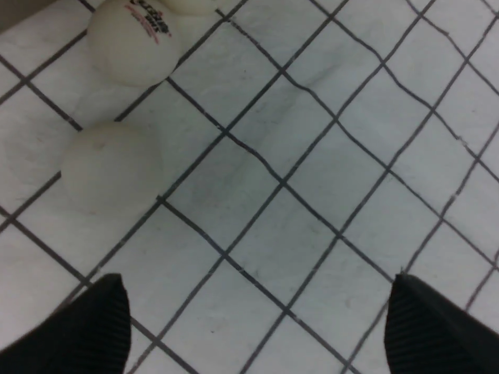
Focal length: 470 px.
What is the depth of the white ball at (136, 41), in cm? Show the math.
True size ≈ 3.9 cm
Opposite edges: (88, 41), (180, 41)
Apparent size = 180 - 88 = 92 px
Distance = focal length · true size / apparent size = 470 · 3.9 / 92 = 19.9 cm
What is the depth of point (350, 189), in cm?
25.0
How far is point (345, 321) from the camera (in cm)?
23.2
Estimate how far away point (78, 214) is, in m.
0.207
